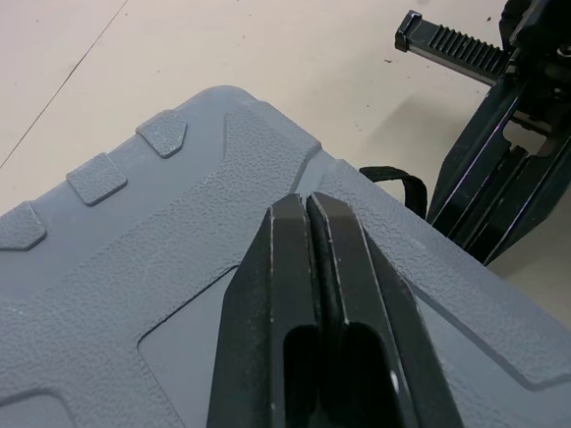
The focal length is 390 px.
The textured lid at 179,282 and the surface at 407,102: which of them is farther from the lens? The surface at 407,102
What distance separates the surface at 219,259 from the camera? 102 mm
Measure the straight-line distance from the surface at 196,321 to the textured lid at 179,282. 11 mm
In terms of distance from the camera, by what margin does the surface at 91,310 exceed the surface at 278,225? 21 mm
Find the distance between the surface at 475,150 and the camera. 114 mm
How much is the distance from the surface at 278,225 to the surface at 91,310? 55 mm
